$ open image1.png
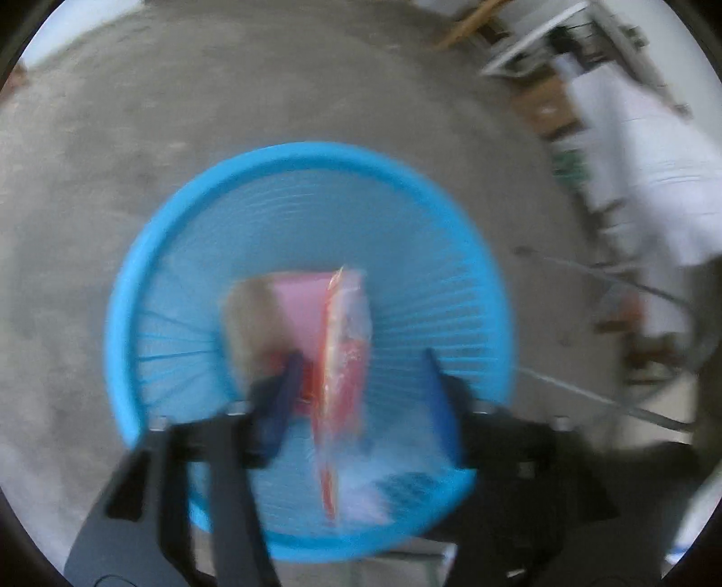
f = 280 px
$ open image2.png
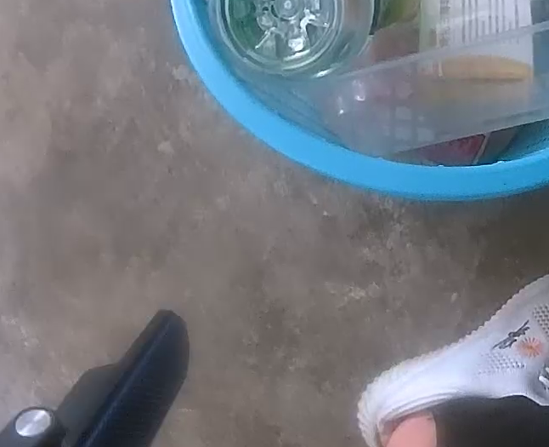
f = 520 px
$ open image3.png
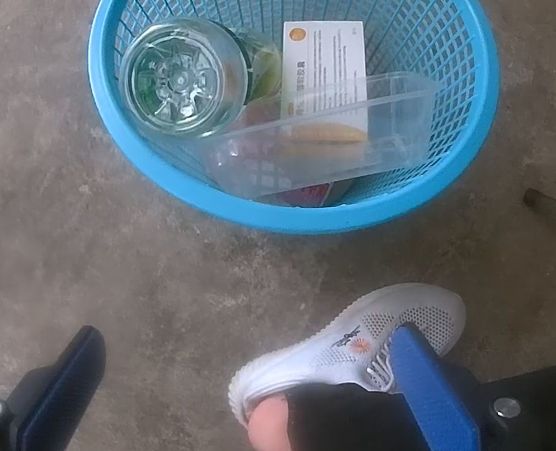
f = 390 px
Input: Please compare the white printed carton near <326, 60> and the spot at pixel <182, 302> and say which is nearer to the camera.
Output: Of the white printed carton near <326, 60> and the spot at pixel <182, 302>, the shallower in depth is the white printed carton near <326, 60>.
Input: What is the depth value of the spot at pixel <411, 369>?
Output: The spot at pixel <411, 369> has a depth from the camera of 9.5 centimeters.
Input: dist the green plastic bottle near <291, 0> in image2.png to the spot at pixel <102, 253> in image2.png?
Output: Between the green plastic bottle near <291, 0> in image2.png and the spot at pixel <102, 253> in image2.png, the distance is 31.5 centimeters.
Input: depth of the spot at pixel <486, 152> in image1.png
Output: The distance from the camera to the spot at pixel <486, 152> in image1.png is 66.3 centimeters.
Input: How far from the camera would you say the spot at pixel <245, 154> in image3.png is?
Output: The distance from the camera to the spot at pixel <245, 154> in image3.png is 21.8 centimeters.
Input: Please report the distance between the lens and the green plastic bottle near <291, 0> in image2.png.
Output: The green plastic bottle near <291, 0> in image2.png has a depth from the camera of 19.4 centimeters.
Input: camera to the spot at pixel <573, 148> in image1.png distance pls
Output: The camera depth at the spot at pixel <573, 148> in image1.png is 102.9 centimeters.
